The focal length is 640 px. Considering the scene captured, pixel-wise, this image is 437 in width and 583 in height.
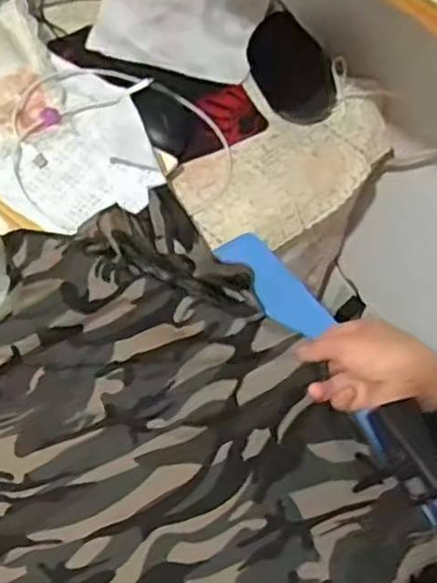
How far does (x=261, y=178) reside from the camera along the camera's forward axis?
2.763 ft

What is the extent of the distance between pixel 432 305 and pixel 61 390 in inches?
25.51

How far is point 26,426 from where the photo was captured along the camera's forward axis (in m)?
0.593

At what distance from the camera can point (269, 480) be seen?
0.583 meters

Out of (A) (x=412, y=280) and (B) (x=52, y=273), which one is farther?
(A) (x=412, y=280)

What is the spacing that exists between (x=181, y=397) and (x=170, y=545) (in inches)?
5.58

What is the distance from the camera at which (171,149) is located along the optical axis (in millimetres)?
838

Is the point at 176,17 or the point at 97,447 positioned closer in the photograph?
the point at 97,447

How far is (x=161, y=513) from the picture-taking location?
1.825 feet

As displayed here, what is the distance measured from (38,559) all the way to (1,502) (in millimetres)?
66

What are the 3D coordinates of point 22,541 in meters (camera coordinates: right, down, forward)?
(-0.174, 0.221, 0.527)

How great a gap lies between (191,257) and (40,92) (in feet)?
0.948

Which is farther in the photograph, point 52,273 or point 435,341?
point 435,341

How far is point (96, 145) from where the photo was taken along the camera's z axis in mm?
819

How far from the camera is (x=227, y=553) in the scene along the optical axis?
0.555m

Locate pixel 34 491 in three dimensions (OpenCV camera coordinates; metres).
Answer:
(-0.169, 0.183, 0.560)

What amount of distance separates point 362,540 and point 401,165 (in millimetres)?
557

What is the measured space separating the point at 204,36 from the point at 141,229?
32.8 centimetres

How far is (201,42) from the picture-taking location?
95.0cm

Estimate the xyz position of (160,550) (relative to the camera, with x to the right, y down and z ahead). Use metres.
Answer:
(-0.050, 0.229, 0.542)

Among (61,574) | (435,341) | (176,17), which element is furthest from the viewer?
(435,341)

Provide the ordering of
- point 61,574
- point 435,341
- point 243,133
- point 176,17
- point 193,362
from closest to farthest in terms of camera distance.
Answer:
1. point 61,574
2. point 193,362
3. point 243,133
4. point 176,17
5. point 435,341

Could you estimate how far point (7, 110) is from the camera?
820 mm
